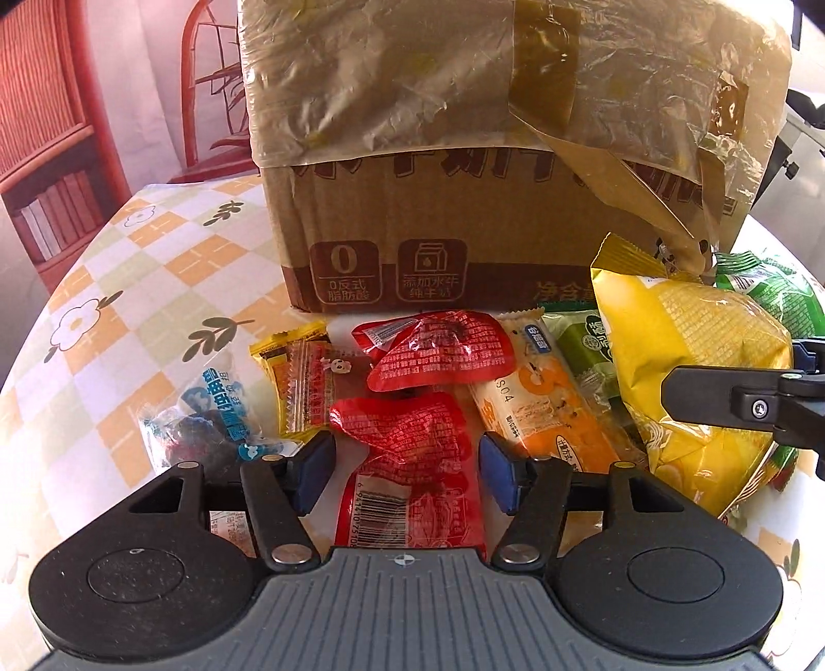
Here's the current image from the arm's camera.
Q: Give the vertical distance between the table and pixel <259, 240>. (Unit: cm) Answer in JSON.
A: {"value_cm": 0.0}
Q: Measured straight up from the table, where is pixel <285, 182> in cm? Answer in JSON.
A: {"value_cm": 8.6}
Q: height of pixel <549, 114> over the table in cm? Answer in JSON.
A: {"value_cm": 12.0}
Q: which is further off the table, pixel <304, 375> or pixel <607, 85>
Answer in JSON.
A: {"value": "pixel <607, 85>"}
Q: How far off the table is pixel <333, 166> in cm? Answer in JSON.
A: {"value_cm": 9.2}
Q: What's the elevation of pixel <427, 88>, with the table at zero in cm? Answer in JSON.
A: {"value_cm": 12.6}
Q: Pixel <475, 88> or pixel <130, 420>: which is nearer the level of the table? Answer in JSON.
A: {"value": "pixel <130, 420>"}
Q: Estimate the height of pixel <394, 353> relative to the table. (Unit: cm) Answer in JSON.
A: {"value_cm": 2.5}
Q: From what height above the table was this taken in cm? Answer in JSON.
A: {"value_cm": 15.3}
